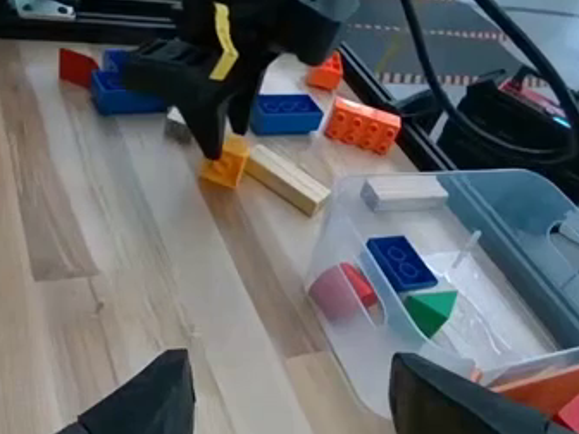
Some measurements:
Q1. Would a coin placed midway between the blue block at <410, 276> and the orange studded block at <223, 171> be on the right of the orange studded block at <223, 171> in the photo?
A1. yes

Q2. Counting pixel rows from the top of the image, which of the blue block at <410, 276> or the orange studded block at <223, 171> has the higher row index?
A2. the blue block

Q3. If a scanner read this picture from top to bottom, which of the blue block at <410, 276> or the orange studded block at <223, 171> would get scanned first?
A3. the orange studded block

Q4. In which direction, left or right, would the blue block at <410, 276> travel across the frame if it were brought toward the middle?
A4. left

